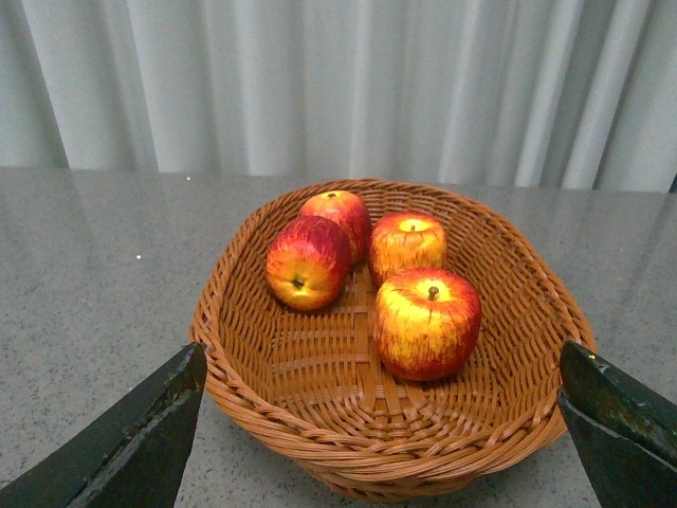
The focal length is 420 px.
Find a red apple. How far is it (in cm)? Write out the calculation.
Location: (309, 254)
Opposite edges: (307, 217), (307, 309)
Apparent size = 309 - 217 = 92 px
Actual size ~ 7.3 cm
Depth = focal length * actual size / apparent size = 420 * 7.3 / 92 = 33.3 cm
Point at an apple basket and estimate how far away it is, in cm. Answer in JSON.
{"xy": [299, 378], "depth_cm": 27.9}
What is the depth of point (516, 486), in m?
0.228
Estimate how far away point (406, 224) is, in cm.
34.3
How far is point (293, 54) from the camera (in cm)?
60.9
